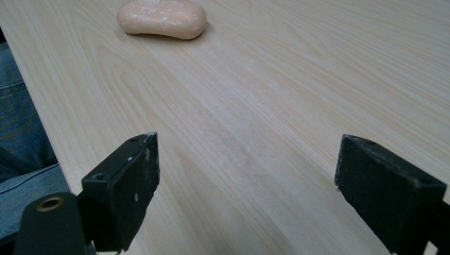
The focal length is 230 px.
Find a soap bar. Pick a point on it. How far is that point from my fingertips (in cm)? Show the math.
Where the fingertips would meet: pixel (242, 140), depth ≈ 11.2 cm
Soap bar: pixel (171, 18), depth ≈ 22.3 cm
Forward = object depth - fingertip depth = 22.3 - 11.2 = 11.1 cm
Right of the fingertips ≈ -6.0 cm
Down from the fingertips ≈ -11.2 cm
Distance = √(forward² + right² + down²) = √(11.1² + (-6.0)² + (-11.2)²) = 16.9 cm
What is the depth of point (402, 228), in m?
0.07
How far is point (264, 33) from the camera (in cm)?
25.2
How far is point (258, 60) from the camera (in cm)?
22.4
